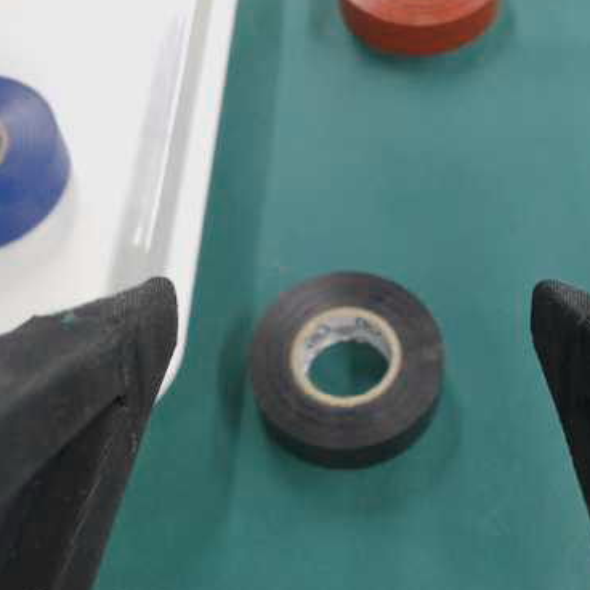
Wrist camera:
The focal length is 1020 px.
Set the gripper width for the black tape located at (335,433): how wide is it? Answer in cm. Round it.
6
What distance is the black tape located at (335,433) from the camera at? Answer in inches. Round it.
13
